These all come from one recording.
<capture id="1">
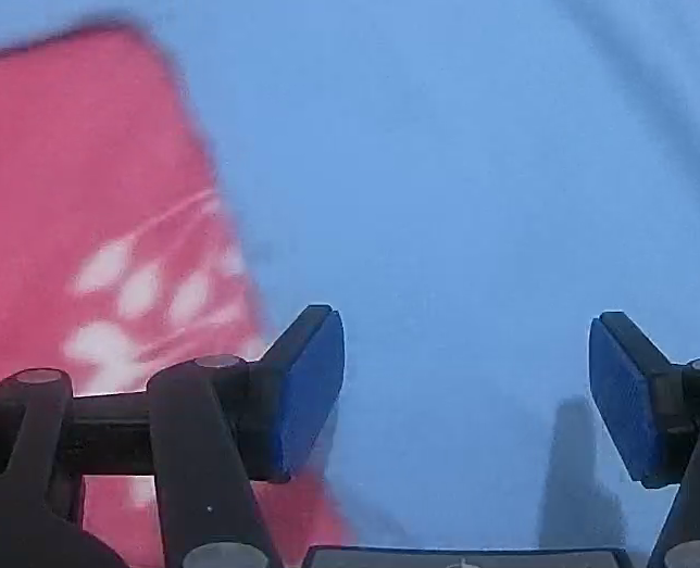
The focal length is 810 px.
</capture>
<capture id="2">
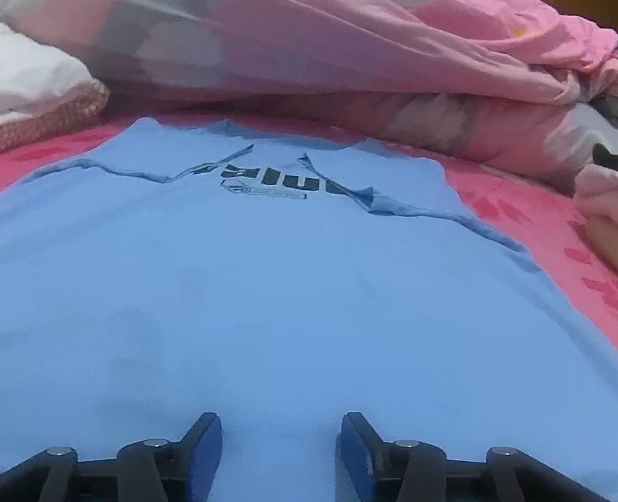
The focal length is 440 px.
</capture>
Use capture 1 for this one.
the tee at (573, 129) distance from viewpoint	9.0 inches
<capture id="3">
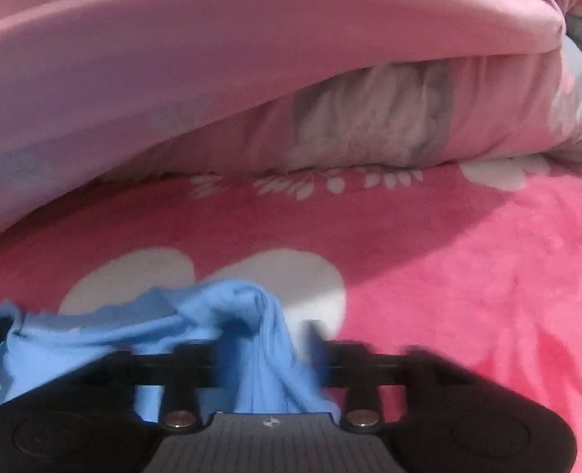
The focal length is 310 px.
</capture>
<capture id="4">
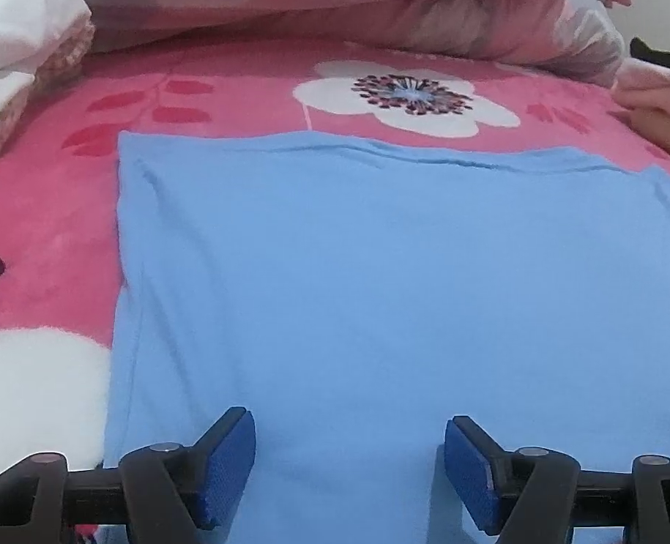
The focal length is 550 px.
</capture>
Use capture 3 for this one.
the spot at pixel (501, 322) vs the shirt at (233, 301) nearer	the shirt at (233, 301)
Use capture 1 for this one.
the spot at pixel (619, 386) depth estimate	4.8 inches
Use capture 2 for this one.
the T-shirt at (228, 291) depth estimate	9.0 inches
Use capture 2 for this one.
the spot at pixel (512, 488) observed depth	2.7 inches
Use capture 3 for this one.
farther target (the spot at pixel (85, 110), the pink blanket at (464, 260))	the pink blanket at (464, 260)
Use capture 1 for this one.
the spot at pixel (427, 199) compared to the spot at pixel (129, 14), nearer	the spot at pixel (427, 199)
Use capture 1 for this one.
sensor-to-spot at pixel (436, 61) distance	9.7 inches
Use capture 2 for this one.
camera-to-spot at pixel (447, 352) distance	8.3 inches
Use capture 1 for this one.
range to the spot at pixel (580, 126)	9.0 inches
